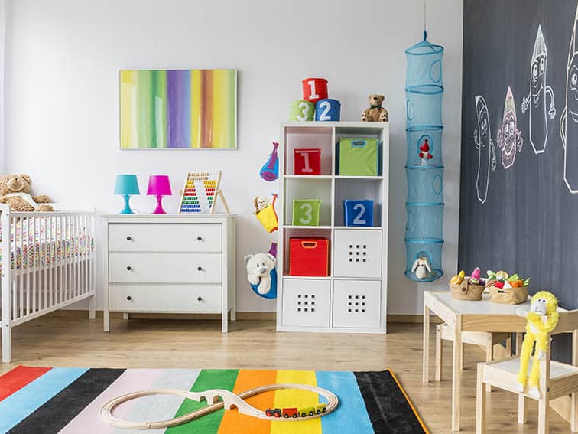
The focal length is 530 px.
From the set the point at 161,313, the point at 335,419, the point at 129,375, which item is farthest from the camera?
the point at 161,313

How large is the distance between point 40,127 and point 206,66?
4.24 feet

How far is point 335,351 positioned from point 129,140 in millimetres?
2083

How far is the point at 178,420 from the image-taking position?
6.27 feet

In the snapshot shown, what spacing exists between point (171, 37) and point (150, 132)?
0.69m

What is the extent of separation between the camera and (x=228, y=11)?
3.79 metres

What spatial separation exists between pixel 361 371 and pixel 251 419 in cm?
79

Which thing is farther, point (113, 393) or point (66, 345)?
point (66, 345)

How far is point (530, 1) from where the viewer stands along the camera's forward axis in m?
2.54

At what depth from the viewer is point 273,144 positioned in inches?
149

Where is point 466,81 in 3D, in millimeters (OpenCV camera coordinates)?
(1206, -919, 3618)

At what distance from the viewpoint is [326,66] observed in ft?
12.4

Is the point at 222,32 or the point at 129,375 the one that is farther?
the point at 222,32

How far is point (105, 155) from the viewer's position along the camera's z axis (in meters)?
3.86

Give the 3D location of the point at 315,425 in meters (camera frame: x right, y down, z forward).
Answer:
(0.09, 0.75, 1.92)

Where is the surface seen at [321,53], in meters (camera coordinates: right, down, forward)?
(0.23, -1.15, 3.77)

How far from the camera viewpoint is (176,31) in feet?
12.5

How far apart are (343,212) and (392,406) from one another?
1.68 m

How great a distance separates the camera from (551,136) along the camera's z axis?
2.28m

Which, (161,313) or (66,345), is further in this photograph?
(161,313)

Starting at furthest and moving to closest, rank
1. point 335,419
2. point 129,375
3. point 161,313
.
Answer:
point 161,313
point 129,375
point 335,419

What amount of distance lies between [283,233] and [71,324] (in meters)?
1.57

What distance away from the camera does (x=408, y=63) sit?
11.7 feet
